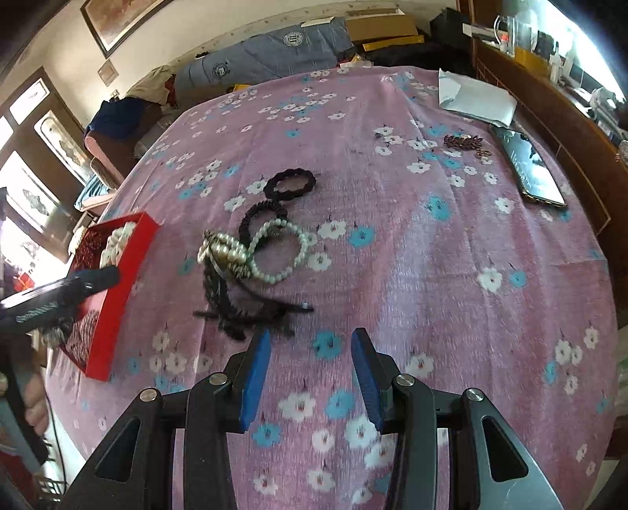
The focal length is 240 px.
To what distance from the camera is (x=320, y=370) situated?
0.167 metres

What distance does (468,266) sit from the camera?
174 mm

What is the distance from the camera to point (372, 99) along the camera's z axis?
332mm

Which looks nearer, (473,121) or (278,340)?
(278,340)

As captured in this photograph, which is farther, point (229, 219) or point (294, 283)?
point (229, 219)

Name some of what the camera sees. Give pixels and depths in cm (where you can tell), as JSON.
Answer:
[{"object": "black toothed hair combs", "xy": [254, 318], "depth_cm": 18.4}, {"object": "black phone", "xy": [527, 172]}]

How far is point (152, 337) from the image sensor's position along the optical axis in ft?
0.698

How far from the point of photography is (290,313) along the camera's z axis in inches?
7.58

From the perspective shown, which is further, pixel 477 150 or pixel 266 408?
pixel 477 150

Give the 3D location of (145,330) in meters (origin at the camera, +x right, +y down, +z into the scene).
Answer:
(-0.186, 0.068, 0.220)

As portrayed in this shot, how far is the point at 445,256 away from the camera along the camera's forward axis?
183 millimetres

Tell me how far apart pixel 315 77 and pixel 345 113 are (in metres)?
0.238

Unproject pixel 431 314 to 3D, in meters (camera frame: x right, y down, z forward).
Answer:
(0.092, 0.034, 0.165)

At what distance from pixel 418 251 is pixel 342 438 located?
0.160 metres

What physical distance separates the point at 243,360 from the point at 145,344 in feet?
0.661

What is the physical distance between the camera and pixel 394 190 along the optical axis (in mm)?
227

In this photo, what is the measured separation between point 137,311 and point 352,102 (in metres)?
0.450

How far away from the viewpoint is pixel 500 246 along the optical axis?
17.2 cm
